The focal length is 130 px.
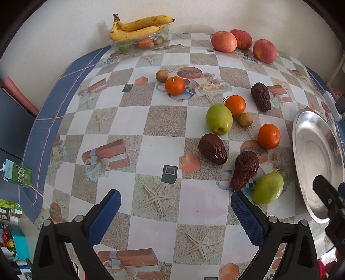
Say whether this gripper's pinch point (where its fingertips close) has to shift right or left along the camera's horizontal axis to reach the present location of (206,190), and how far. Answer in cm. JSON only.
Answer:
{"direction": "right", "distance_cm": 4.4}

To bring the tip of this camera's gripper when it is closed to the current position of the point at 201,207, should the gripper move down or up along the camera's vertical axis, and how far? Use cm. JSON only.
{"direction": "down", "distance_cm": 4.1}

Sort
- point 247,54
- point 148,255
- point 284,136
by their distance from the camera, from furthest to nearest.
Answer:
point 247,54 → point 284,136 → point 148,255

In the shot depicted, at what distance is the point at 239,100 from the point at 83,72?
499 mm

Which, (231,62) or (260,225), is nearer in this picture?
(260,225)

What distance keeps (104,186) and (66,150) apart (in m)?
0.140

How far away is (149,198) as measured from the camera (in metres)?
0.177

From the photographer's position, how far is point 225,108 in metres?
0.173

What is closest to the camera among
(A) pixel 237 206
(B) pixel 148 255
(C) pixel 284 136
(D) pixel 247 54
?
(A) pixel 237 206

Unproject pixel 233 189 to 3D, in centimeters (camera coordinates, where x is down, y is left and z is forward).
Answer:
(4.9, -7.7, 15.5)

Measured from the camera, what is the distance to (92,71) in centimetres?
31.5

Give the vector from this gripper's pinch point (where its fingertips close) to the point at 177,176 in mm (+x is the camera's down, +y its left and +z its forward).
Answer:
(0, -5, 52)

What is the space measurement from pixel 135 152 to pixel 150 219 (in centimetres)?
10.4

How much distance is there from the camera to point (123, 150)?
20.5 centimetres

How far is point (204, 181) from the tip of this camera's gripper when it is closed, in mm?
62

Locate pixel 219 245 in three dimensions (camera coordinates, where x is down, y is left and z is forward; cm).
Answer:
(13.1, -6.1, 14.2)

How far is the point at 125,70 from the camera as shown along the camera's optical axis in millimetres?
278

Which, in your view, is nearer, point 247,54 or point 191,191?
point 191,191

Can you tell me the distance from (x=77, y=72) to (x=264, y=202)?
2.162 feet

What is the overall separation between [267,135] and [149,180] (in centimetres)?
18.7

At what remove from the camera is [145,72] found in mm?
265

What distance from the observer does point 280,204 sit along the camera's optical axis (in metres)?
0.149

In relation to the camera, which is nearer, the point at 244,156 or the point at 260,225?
the point at 260,225

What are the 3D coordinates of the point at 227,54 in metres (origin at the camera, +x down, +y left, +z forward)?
(-0.268, -0.147, 0.273)

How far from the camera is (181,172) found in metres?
0.184

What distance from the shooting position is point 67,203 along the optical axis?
0.180 meters
